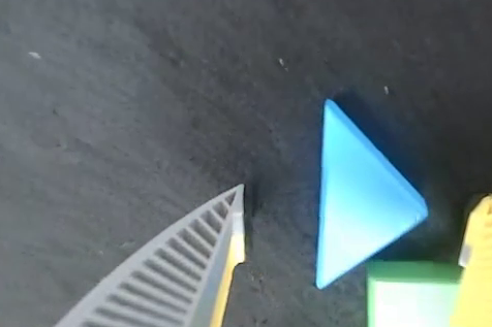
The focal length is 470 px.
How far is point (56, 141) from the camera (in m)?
0.109
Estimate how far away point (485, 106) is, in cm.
9.2
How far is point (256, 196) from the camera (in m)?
0.106
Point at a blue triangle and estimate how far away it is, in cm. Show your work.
Location: (359, 195)
Edges: (319, 193), (423, 198)
Size in pixels = √((423 − 319)² + (198 − 193)²) = 104 px
True size ≈ 2.2 cm
Depth = focal length × true size ÷ size in pixels = 470 × 2.2 ÷ 104 = 9.9 cm
